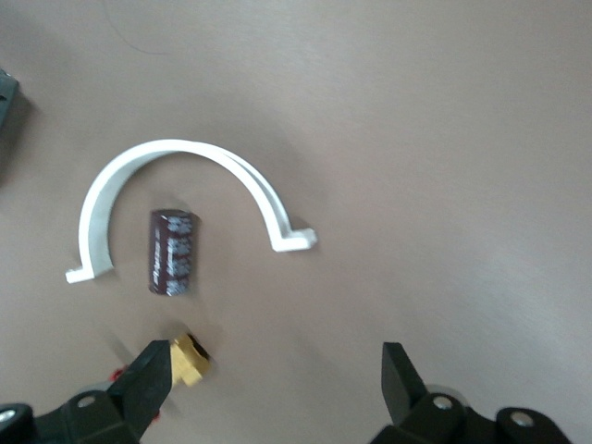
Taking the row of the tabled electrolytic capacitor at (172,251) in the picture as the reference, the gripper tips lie below it.
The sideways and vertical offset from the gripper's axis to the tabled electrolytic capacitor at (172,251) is 8.1 cm to the left and 3.5 cm up.
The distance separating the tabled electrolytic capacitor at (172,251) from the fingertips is 13.3 cm.
